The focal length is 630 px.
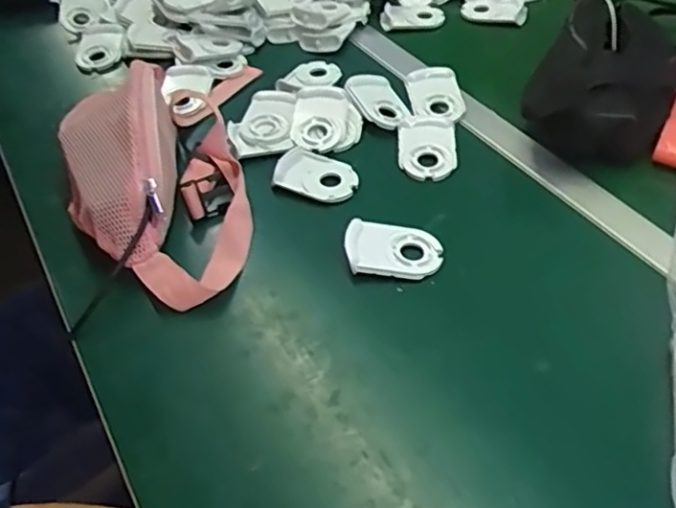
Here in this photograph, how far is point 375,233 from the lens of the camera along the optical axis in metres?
0.564

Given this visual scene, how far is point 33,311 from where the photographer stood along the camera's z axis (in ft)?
3.928

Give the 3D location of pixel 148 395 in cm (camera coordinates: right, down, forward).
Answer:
(-13.6, 10.2, 45.6)

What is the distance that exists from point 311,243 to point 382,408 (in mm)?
171

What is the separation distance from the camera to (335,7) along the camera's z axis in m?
0.867

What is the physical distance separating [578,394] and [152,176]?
15.32 inches

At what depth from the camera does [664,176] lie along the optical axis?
2.136 feet

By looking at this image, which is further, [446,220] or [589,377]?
[446,220]

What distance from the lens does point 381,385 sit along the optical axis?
0.469 meters

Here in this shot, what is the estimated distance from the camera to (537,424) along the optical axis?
0.452m

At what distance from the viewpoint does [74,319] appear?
510 millimetres

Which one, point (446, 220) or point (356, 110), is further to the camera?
point (356, 110)

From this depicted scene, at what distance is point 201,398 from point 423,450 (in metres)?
0.162

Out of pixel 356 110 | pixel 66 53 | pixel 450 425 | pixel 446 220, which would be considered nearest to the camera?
pixel 450 425

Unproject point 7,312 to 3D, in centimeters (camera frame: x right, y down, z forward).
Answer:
(-62.9, 11.2, 120.2)

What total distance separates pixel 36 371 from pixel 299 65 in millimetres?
775

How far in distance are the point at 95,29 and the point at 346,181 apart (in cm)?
44.7

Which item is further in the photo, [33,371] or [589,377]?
[33,371]

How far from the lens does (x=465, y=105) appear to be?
71.9 cm

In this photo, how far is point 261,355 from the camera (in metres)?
0.489

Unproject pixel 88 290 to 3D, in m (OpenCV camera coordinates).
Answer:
(-0.210, 0.031, 0.532)

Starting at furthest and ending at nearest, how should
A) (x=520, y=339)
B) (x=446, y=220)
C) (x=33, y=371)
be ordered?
(x=33, y=371) > (x=446, y=220) > (x=520, y=339)

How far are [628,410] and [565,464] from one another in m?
0.065
